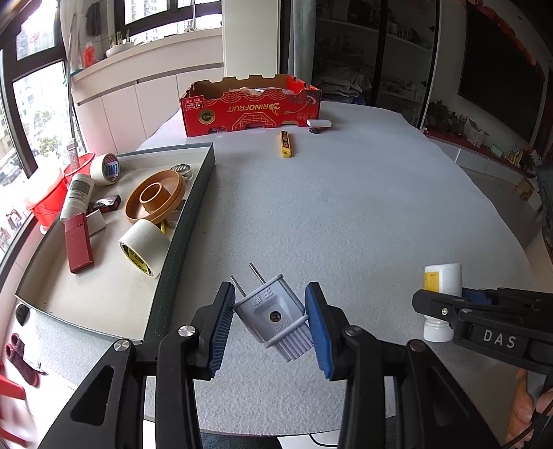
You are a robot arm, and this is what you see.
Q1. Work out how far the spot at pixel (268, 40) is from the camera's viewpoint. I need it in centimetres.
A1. 76.7 cm

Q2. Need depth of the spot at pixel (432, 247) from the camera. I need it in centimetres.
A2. 22.5 cm

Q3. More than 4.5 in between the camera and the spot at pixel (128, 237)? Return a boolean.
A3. True

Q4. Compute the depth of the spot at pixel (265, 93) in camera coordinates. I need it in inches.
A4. 15.2 in

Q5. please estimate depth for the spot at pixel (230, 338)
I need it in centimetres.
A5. 15.3 cm

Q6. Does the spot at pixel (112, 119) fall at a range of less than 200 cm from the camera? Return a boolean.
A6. True

